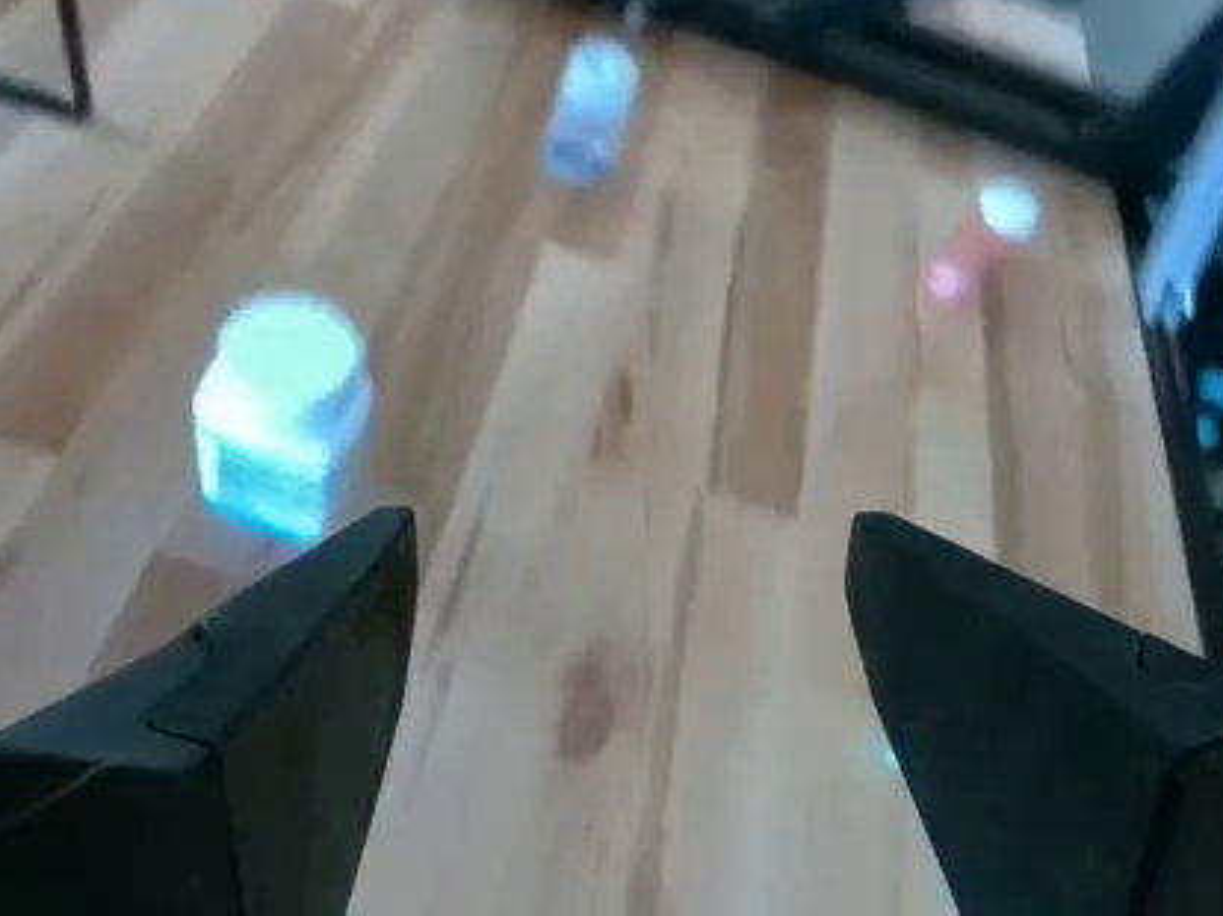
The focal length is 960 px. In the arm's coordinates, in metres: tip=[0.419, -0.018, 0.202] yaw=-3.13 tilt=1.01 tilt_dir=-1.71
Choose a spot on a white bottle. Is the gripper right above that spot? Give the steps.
White bottle: at (282, 415)
Spot straight below the gripper: (428, 888)
Error right in the image: about -0.059 m
Error up in the image: about 0.105 m
Image right, in the arm's axes = (cos(yaw), sin(yaw)) = (cos(-3.13), sin(-3.13)) = (-1.000, -0.012)
Image up, in the arm's axes = (-sin(yaw), cos(yaw)) = (0.012, -1.000)
Move = error right * image right + error up * image up = -0.059 * (-1.000, -0.012) + 0.105 * (0.012, -1.000) = (0.060, -0.104) m
Goal = tip + move = (0.419, -0.018) + (0.060, -0.104) = (0.479, -0.122) m
Distance to move = sqrt(0.060^2 + (-0.104)^2) = 0.120 m
Lined up (within 0.02 m)? 0.120 >= 0.02, so no
